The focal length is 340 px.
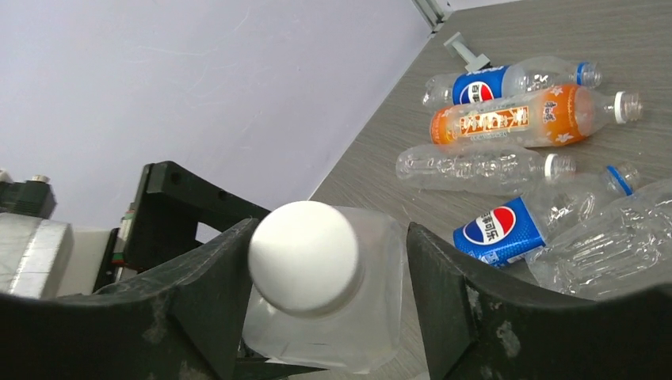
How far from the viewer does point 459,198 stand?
44.8 centimetres

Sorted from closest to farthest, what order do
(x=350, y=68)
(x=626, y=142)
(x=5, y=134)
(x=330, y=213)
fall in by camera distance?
1. (x=330, y=213)
2. (x=626, y=142)
3. (x=5, y=134)
4. (x=350, y=68)

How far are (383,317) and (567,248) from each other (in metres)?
0.215

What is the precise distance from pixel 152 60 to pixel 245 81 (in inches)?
6.25

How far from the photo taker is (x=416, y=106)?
2.041 feet

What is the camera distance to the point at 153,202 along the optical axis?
19.8cm

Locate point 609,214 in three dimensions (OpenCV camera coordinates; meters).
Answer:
(0.218, 0.019, 0.273)

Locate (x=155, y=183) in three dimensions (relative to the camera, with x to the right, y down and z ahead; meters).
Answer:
(-0.104, -0.004, 0.194)

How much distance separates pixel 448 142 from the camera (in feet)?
1.468

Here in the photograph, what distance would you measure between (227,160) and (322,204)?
61.2 cm

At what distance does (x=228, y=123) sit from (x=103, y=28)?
0.240 metres

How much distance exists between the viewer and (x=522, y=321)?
0.180 feet

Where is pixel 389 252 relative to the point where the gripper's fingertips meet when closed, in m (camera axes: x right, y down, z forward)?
(0.027, 0.012, 0.009)

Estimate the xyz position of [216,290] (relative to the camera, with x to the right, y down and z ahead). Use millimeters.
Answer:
(-36, 29, 100)

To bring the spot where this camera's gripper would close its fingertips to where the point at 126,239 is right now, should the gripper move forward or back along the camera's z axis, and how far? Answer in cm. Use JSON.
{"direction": "forward", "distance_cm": 3.3}

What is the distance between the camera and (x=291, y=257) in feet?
0.379

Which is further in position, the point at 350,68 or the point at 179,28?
the point at 350,68

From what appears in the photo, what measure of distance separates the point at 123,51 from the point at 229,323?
611 mm

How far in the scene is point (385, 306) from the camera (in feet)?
0.489

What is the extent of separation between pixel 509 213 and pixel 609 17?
0.317 m

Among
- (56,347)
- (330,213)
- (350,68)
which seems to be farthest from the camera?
(350,68)

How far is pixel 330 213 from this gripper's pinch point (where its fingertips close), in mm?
31

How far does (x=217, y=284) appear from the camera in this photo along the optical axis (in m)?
0.100

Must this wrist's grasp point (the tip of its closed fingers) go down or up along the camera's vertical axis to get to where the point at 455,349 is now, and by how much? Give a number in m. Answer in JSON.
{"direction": "down", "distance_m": 0.023}

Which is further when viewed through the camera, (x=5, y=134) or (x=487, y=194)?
(x=5, y=134)

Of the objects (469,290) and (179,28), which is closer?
(469,290)

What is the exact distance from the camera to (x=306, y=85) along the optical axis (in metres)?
0.713
